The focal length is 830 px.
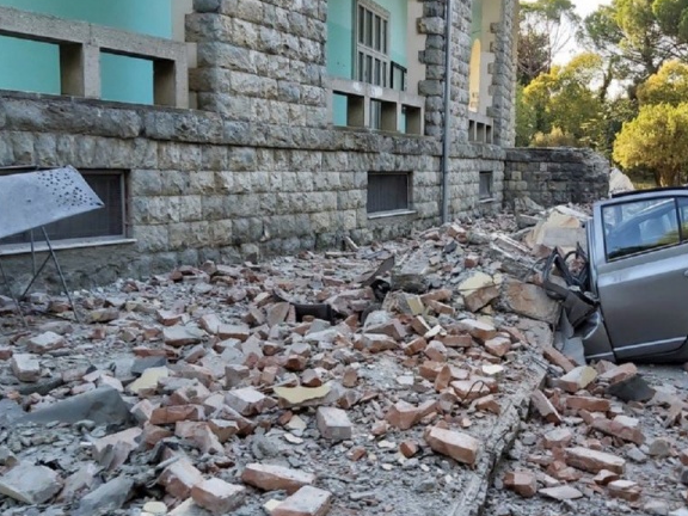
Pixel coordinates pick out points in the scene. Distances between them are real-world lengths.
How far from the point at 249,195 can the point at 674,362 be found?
17.0 ft

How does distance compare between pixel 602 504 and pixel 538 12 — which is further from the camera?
pixel 538 12

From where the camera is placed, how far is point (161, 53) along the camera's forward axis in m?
8.66

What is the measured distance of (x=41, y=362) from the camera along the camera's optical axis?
547 centimetres

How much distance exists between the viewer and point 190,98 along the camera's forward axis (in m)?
9.29

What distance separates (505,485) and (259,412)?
1339 mm

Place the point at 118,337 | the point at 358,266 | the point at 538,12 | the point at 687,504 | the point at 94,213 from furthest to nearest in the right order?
1. the point at 538,12
2. the point at 358,266
3. the point at 94,213
4. the point at 118,337
5. the point at 687,504

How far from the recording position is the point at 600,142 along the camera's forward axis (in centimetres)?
4133

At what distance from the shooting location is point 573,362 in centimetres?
634

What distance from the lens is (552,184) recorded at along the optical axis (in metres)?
21.3

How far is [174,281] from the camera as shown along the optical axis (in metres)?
8.50

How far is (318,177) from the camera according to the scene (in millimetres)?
11324

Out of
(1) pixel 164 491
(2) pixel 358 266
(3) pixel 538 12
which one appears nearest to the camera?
(1) pixel 164 491

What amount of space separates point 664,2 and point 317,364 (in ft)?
146

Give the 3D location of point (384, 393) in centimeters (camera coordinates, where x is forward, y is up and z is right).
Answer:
(489, -80, 24)

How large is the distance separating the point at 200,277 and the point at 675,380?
15.5ft

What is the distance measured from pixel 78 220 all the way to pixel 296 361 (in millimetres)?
3639

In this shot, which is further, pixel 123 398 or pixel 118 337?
pixel 118 337

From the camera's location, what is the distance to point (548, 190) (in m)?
21.3

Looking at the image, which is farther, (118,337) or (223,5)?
(223,5)

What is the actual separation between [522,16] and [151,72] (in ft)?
157

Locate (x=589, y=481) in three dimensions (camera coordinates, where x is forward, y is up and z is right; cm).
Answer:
(440, -121, 132)

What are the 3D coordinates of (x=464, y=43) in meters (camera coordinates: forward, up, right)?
(16.91, 4.38, 2.46)
